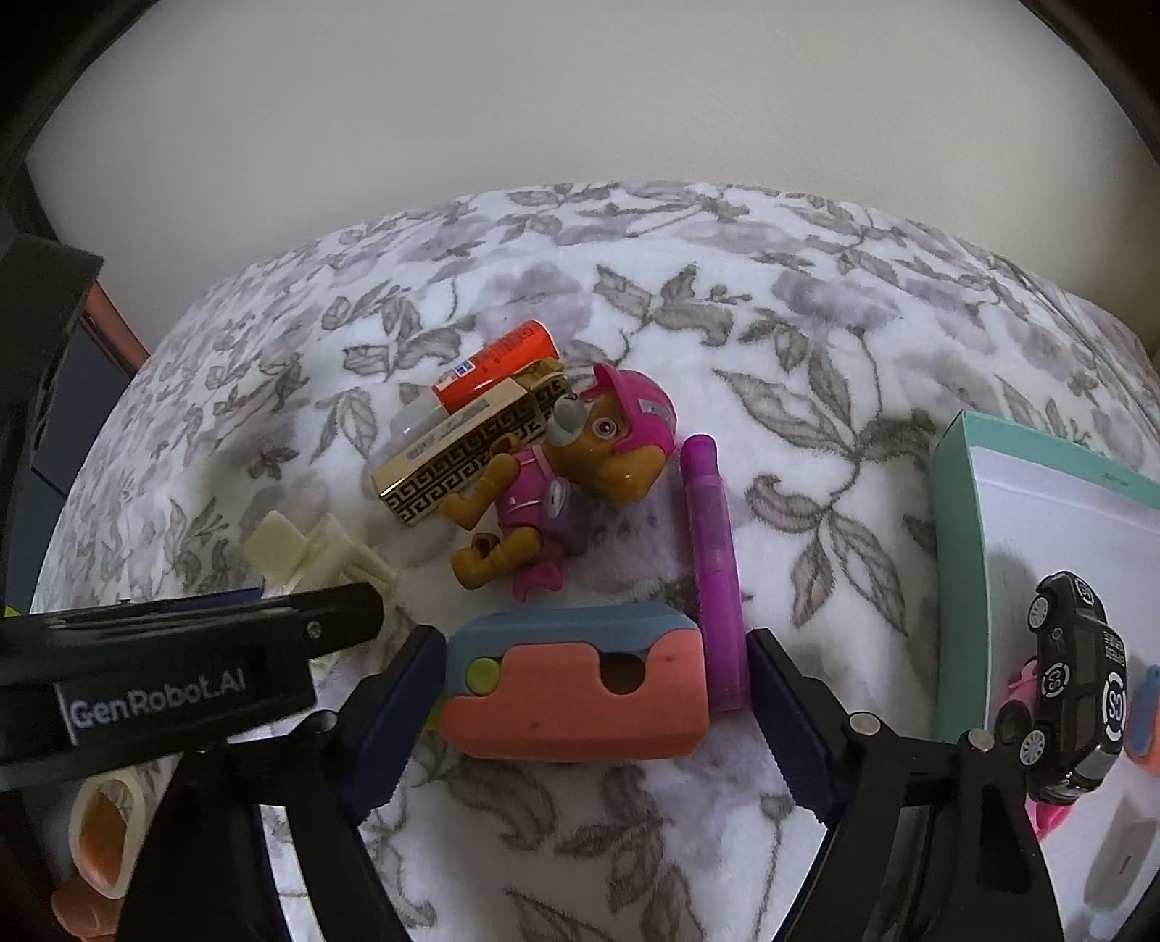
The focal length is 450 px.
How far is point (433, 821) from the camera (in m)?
0.10
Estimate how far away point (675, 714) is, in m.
0.09
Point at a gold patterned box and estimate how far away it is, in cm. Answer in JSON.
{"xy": [453, 453], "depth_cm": 14.9}
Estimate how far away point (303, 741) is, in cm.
6.1
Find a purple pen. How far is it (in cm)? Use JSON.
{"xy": [718, 590], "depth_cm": 11.5}
